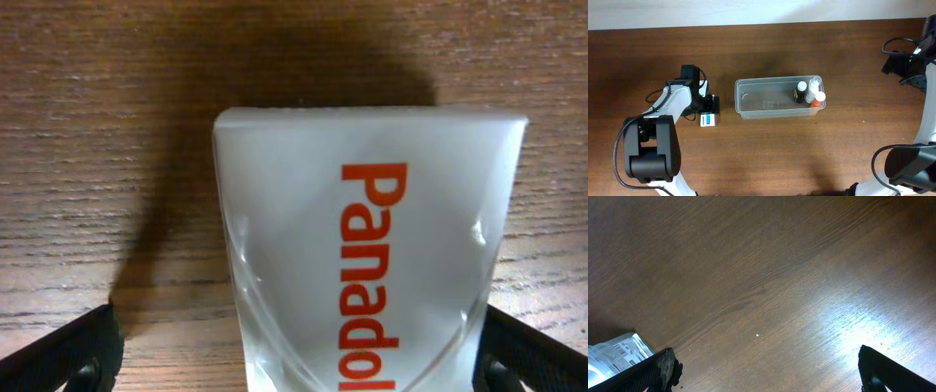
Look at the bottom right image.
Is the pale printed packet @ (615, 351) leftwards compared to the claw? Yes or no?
Yes.
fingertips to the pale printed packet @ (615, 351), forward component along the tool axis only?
12.7 centimetres along the approach axis.
